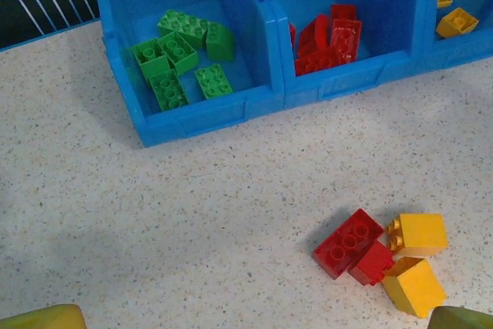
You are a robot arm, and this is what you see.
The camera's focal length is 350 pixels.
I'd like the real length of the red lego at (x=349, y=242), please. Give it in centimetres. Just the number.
6.7

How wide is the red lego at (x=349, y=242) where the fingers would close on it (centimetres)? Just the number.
3.3

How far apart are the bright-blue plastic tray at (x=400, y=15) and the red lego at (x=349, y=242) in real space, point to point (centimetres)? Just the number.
24.5

